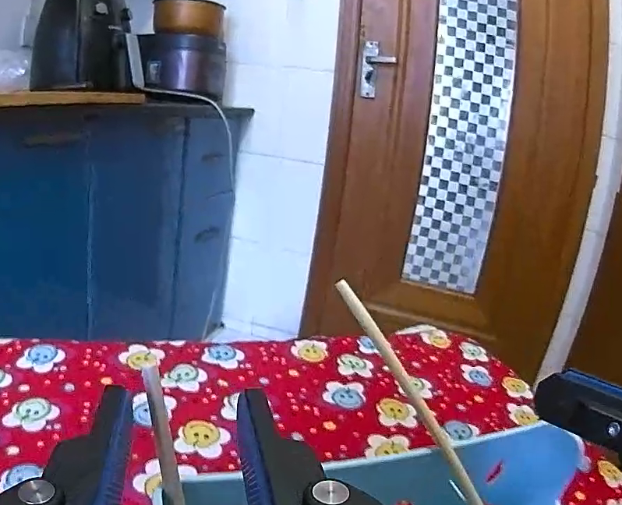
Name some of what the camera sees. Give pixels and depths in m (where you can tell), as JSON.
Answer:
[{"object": "flower-patterned red cloth", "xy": [12, 427], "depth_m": 0.263}, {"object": "thin chopstick", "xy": [173, 490]}, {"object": "light blue basket", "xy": [495, 482], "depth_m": 0.205}]

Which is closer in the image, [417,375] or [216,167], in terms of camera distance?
[417,375]

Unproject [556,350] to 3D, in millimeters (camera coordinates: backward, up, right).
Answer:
(-1442, -302, 838)

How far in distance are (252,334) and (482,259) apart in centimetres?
84.0

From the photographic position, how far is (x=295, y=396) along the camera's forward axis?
0.378 m

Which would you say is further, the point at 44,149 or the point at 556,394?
the point at 44,149

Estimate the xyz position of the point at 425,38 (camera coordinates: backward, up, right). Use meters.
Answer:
(-1.344, 0.640, 0.380)

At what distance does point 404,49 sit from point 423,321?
2.786 ft

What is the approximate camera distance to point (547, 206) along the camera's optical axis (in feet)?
4.530

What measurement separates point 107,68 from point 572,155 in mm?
1341

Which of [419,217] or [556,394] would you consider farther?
[419,217]

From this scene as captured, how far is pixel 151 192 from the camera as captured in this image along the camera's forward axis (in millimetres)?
1053

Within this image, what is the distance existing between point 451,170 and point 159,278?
3.024ft

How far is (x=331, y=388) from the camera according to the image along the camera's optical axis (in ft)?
1.304

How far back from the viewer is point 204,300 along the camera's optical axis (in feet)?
4.950

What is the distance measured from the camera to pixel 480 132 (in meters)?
1.388

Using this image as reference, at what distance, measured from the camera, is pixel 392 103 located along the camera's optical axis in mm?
1414

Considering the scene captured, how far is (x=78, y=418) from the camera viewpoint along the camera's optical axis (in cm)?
29.3
